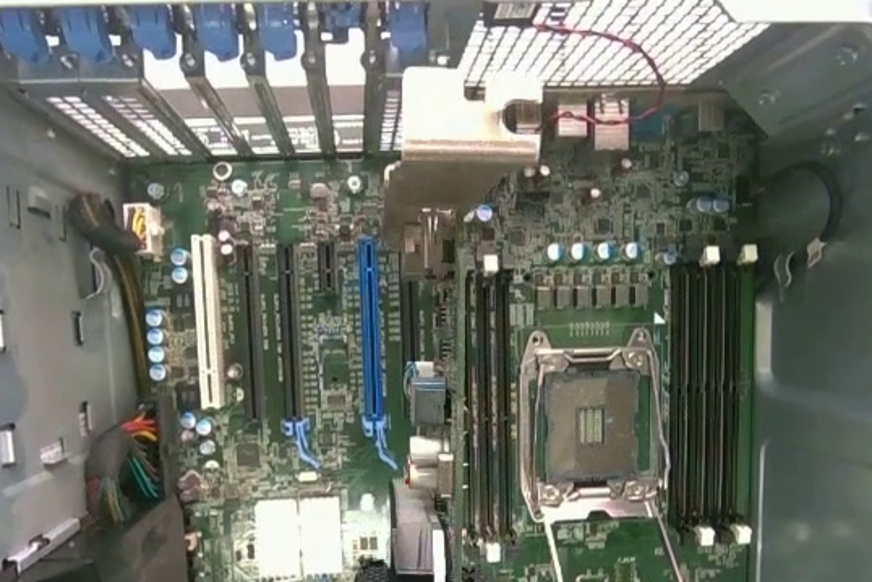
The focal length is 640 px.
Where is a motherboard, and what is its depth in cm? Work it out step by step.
Position in the image: (551, 381)
Endpoints: (163, 396), (748, 381)
Size in the image = sqrt((748 - 163)**2 + (396 - 381)**2) = 585 px
Actual size ~ 31.0 cm
Distance = focal length * actual size / size in the image = 640 * 31.0 / 585 = 33.9 cm
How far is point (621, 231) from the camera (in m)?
0.333
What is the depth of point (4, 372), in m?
0.212
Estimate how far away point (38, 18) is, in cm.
19.9
